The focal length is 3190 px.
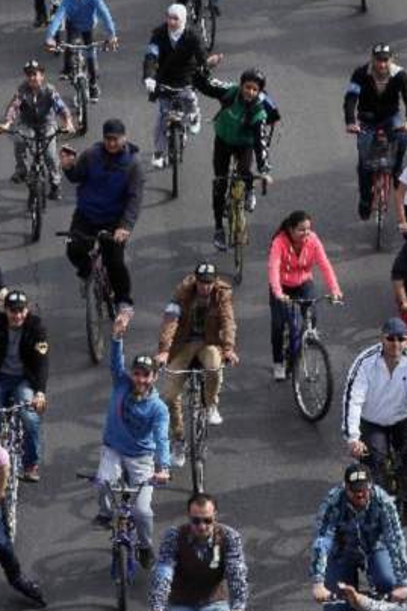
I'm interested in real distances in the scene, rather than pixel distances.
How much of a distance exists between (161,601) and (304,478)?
13.6 feet

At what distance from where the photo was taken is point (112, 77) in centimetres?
3070

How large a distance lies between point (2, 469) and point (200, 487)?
94.0 inches

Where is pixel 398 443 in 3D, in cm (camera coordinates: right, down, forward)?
(137, 97, 2242)

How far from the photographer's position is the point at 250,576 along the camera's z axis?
879 inches

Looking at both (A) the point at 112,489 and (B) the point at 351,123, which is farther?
(B) the point at 351,123

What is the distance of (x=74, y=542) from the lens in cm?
2289

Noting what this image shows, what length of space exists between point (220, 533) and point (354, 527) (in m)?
0.90

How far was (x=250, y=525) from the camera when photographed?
23.0 m

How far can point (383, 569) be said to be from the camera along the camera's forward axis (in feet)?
66.4

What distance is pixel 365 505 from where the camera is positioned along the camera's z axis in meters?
20.2

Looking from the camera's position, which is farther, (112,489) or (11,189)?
(11,189)

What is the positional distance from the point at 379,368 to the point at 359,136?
5178 mm

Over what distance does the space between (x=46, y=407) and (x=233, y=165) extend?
3.08m

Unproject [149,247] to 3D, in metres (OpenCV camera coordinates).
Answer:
(-0.46, -0.50, 27.28)

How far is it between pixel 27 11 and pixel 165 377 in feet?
31.5

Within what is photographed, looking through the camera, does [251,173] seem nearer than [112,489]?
No

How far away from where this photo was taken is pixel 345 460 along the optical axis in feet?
78.1

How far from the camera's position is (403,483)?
2257 centimetres

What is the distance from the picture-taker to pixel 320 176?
1123 inches

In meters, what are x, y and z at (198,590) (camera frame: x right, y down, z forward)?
(-0.03, 1.78, 19.94)
